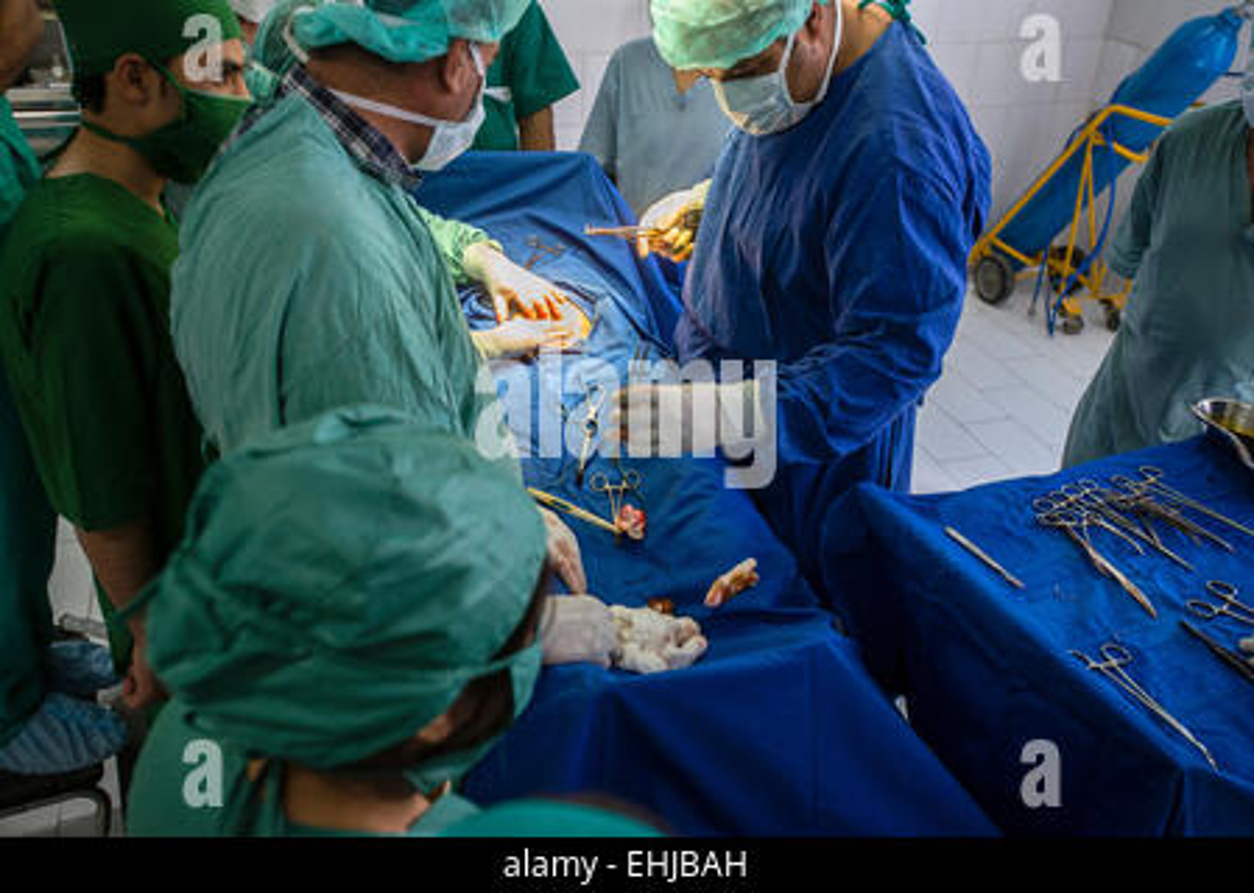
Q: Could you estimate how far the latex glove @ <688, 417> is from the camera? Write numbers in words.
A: One hundred forty-six centimetres.
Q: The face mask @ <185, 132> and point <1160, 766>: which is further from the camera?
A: The face mask @ <185, 132>.
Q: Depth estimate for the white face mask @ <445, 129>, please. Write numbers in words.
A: One hundred twenty centimetres.
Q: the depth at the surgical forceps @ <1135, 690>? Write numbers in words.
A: One hundred seventeen centimetres.
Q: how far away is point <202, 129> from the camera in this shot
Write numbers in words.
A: One hundred thirty-one centimetres.
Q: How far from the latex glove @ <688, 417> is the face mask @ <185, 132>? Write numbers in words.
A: Sixty-nine centimetres.
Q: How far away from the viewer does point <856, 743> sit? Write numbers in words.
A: One hundred fourteen centimetres.
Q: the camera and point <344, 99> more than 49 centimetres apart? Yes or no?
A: Yes.
